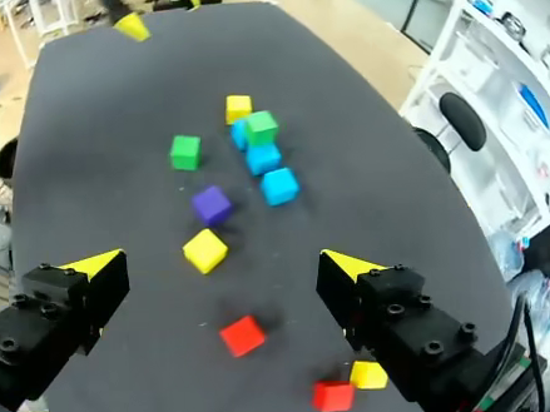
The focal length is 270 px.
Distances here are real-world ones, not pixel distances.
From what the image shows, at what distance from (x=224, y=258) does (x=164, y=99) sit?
26.4cm

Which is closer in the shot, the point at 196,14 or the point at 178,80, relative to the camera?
the point at 178,80

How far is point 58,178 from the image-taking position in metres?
0.263

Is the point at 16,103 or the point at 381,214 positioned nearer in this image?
the point at 381,214

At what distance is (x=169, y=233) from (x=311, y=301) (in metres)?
0.173

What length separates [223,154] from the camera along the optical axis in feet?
1.115

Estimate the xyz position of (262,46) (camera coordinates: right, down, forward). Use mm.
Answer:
(-17, -332, 485)

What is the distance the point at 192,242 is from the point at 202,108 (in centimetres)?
22.2

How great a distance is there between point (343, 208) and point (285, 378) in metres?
0.220

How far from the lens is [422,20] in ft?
8.090

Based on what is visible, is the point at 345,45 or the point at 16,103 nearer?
the point at 16,103

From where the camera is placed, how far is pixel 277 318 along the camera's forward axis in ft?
0.863

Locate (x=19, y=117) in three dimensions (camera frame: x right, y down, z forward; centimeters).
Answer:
(-165.2, -50.8, 104.4)

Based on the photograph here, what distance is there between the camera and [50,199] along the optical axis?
24.9cm

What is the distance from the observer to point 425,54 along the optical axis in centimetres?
247.5

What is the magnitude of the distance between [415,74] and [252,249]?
2.632 m

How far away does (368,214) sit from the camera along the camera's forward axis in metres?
0.347

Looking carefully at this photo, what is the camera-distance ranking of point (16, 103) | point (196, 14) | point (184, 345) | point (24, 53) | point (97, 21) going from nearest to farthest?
1. point (184, 345)
2. point (196, 14)
3. point (16, 103)
4. point (24, 53)
5. point (97, 21)

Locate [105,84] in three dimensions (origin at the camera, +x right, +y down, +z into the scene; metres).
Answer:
(-0.289, -0.204, 0.353)

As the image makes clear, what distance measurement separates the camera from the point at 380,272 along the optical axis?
0.086m

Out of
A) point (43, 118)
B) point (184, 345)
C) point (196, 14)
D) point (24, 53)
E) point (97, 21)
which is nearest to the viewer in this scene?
point (184, 345)

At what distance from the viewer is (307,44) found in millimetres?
529

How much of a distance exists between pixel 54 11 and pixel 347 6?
3.654 m
